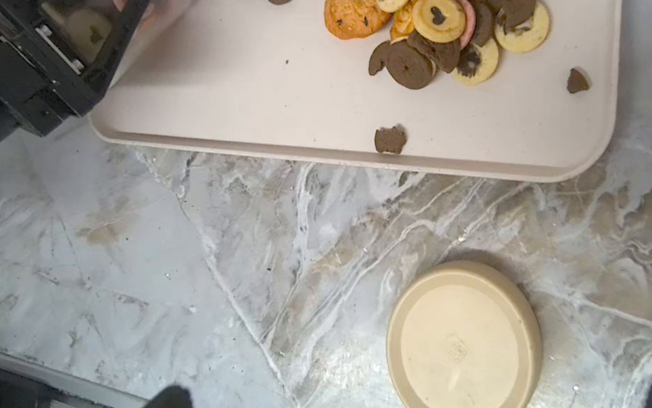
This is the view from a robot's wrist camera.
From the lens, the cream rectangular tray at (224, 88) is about 35.1 cm away.
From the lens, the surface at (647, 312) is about 21.6 cm away.
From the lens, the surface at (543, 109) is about 23.9 cm away.
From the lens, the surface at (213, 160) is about 35.7 cm away.
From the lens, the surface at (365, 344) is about 29.5 cm away.
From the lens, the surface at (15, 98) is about 27.7 cm away.
